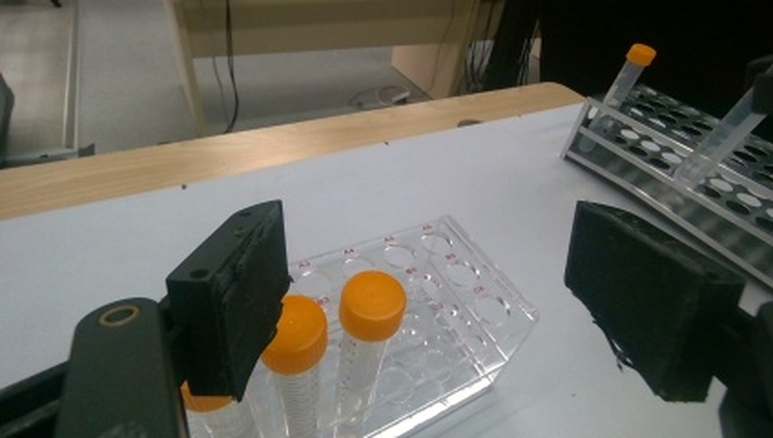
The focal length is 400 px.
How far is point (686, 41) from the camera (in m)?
0.956
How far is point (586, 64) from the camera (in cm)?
126.0
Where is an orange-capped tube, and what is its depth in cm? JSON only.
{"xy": [294, 353], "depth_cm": 10.9}
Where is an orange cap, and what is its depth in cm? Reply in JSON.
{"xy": [371, 309], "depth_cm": 12.1}
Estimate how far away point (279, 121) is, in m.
1.764
